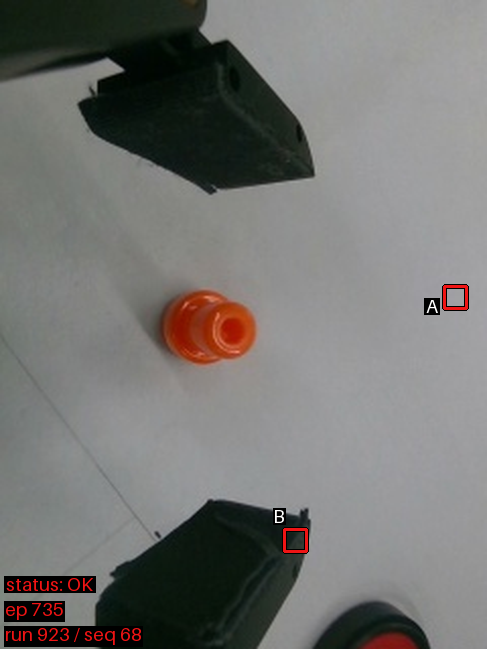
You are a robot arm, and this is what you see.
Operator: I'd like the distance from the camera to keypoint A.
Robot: 22.3cm
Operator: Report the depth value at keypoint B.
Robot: 9.5cm
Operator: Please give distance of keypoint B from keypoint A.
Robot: 17.1cm
